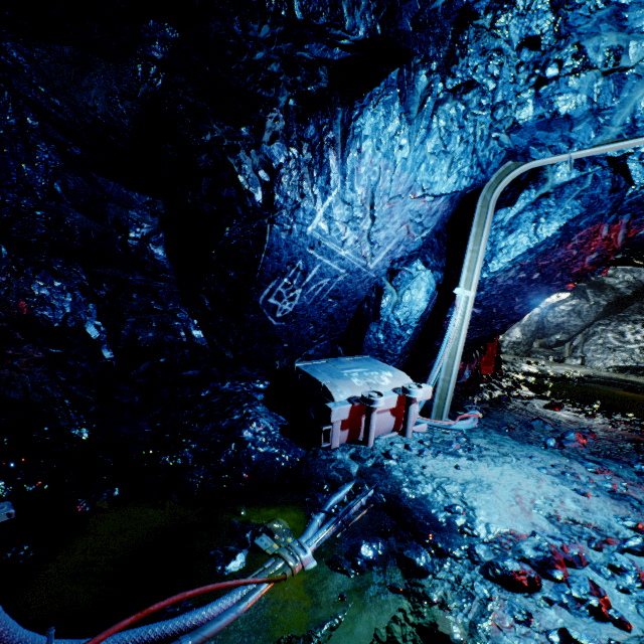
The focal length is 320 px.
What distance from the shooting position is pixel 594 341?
16391 mm

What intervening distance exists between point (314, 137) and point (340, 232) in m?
1.15

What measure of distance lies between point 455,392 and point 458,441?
2.83m

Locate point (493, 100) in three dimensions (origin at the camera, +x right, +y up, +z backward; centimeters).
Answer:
(179, 232, -337)

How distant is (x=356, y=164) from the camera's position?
3.60 meters

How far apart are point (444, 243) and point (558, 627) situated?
14.7ft

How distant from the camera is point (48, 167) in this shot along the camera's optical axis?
133 inches

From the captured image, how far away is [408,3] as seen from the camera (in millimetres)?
2791

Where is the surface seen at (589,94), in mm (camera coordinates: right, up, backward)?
(2638, 2251, -3180)

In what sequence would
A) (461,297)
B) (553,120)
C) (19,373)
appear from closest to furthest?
(19,373), (553,120), (461,297)

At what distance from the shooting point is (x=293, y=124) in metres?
3.25

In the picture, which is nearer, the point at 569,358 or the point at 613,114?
the point at 613,114

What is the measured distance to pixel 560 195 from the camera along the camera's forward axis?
13.3ft

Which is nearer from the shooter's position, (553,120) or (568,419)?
(553,120)

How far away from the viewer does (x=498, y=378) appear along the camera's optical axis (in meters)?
8.73

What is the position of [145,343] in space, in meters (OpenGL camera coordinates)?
(-2.33, -0.29, -4.25)

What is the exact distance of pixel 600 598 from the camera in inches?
74.6

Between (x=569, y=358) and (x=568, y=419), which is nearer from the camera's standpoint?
(x=568, y=419)

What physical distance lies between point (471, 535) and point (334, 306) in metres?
3.23

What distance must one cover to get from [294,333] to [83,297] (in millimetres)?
2677

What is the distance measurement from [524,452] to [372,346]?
93.7 inches

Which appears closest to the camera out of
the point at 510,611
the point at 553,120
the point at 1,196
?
the point at 510,611

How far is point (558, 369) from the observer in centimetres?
1435
